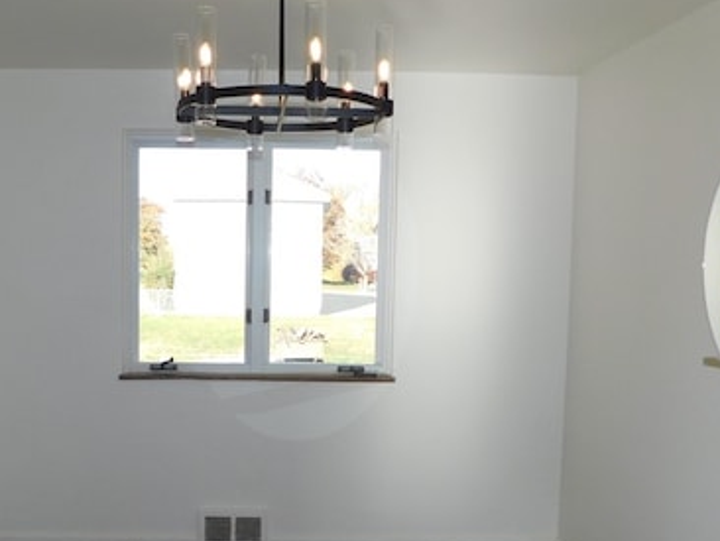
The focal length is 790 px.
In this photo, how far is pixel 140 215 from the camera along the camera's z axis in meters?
4.08

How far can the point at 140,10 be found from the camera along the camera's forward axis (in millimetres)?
3039

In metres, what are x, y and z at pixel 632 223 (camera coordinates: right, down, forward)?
(1.17, -0.20, 3.59)

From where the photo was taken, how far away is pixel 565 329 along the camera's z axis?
14.0ft

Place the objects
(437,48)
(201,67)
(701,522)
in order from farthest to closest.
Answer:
(437,48) > (701,522) > (201,67)

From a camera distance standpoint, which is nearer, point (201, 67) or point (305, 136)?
point (201, 67)

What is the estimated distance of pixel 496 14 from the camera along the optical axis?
3.19 meters

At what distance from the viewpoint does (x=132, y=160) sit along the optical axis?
13.3 ft

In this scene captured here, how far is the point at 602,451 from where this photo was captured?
12.4 ft

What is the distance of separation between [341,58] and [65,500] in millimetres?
2814

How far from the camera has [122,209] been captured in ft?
13.1

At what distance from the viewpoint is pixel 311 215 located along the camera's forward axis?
417cm

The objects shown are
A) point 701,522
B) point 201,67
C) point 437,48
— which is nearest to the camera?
point 201,67

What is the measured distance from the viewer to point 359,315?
4214mm

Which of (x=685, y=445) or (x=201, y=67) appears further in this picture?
(x=685, y=445)

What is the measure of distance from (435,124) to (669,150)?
47.5 inches

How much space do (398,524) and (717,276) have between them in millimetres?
2072

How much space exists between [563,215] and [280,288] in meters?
1.51

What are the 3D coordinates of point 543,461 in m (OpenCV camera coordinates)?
(0.97, 1.02, 4.24)

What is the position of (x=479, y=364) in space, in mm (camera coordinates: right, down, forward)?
(613, 499, 4185)

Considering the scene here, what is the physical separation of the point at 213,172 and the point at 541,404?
2117mm

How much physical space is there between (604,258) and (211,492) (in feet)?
7.47
